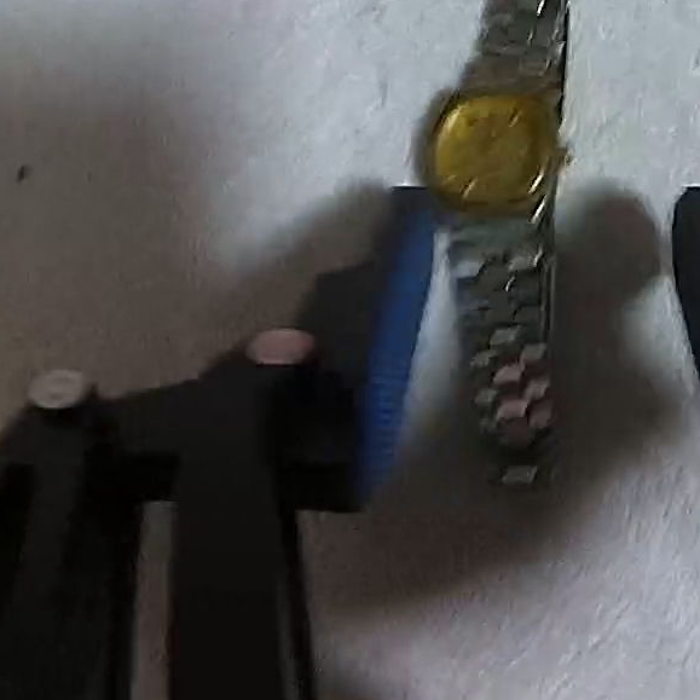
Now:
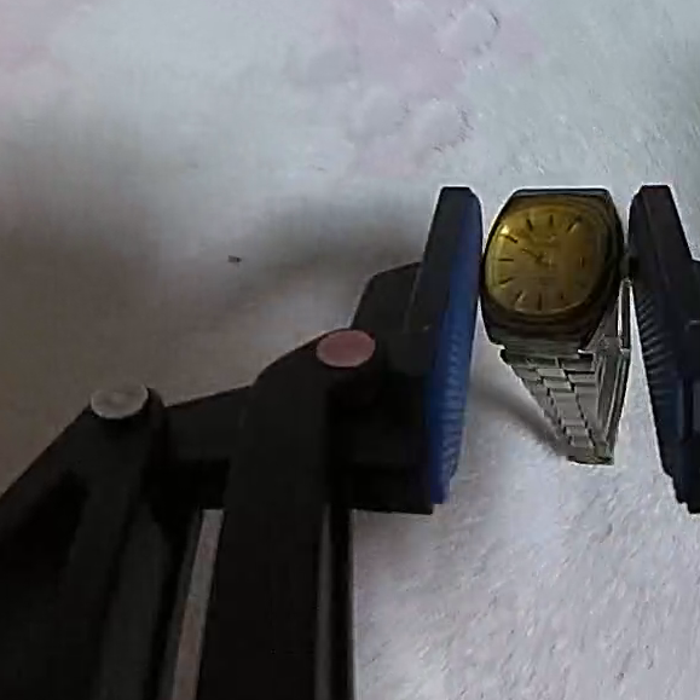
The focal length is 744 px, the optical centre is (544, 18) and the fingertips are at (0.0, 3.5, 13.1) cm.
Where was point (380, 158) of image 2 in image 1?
[200, 12]
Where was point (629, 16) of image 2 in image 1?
out of view
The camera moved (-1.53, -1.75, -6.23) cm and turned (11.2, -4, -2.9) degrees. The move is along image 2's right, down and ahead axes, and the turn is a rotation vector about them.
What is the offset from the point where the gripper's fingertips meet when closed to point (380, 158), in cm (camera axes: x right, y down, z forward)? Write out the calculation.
In image 1: (200, 12)
Lens distortion: too large to triangulate
Depth by eye ~ 21.4 cm
Right of the camera ~ -4.9 cm
Down from the camera ~ 4.2 cm
From the fingertips = (right, down, depth) - fingertips = (-4.9, 4.2, 21.4) - (0.0, 3.5, 13.1) = (-4.9, 0.7, 8.3) cm
Between the fingers? no
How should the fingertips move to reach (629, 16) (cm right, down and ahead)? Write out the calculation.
In image 1: out of view, so can't triangulate
Depth by eye ~ 26.9 cm
Right of the camera = (x - centre x) * depth / focal length = (629 - 544) * 26.9 / 744 = 3.1 cm
Down from the camera = (y - centre y) * depth / focal length = (16 - 18) * 26.9 / 744 = -0.1 cm
From the fingertips = (right, down, depth) - fingertips = (3.1, -0.1, 26.9) - (0.0, 3.5, 13.1) = (3.1, -3.6, 13.8) cm
Between the fingers? no
